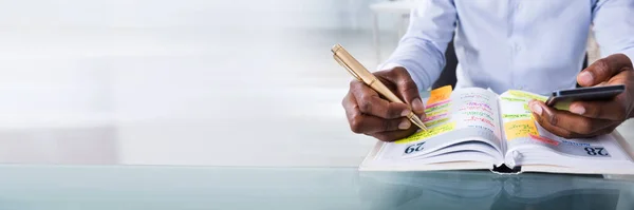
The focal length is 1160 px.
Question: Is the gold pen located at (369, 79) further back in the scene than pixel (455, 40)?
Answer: nope

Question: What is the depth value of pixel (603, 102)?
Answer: The camera is 125.6 cm from pixel (603, 102).

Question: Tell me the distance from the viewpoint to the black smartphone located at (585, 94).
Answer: It's roughly 121.4 cm from the lens.

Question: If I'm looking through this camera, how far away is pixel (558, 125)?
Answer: Pixel (558, 125) sits about 126.0 cm away.

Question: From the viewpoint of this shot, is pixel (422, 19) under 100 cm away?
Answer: nope

